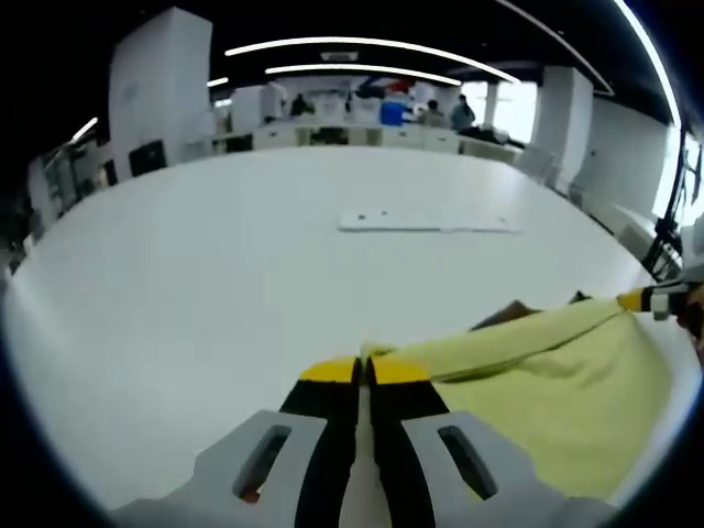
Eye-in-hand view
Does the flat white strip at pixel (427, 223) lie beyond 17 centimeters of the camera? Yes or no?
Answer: yes
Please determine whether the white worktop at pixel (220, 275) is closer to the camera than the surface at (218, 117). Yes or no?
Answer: yes
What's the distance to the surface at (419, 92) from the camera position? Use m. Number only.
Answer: 4.547
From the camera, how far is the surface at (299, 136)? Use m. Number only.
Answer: 1.944
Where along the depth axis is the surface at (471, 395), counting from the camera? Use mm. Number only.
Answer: 111
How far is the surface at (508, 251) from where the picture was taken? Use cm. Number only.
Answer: 25.5
